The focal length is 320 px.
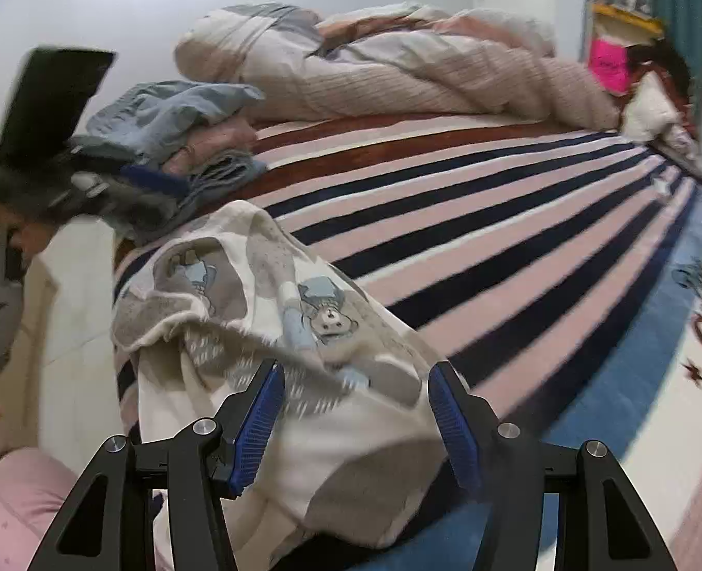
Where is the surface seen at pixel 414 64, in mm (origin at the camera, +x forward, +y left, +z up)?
(554, -135, 476)

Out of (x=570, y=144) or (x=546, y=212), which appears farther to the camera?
(x=570, y=144)

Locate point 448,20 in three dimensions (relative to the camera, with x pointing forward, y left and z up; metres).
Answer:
(0.556, -0.239, 0.657)

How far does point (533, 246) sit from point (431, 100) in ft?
1.462

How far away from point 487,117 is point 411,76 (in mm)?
211

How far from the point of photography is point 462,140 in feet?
1.701

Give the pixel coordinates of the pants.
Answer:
(278, 337)

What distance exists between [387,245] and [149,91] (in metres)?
0.413

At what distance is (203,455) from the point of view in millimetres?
67

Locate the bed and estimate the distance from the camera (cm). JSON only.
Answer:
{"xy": [490, 244], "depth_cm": 32.4}

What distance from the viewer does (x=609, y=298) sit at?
0.880 ft

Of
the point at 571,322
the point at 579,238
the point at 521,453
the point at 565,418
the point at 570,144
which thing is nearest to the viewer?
the point at 521,453

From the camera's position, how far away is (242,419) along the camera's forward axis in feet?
0.277

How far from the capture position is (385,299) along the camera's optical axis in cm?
27.3

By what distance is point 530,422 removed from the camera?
0.635 feet

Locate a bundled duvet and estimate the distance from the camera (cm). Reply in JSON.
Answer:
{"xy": [402, 73], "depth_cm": 55.8}

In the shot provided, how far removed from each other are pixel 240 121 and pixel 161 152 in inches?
3.96

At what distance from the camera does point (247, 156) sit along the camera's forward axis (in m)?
0.343

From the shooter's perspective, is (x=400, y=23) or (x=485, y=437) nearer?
(x=485, y=437)

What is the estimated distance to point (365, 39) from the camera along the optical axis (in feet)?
1.855
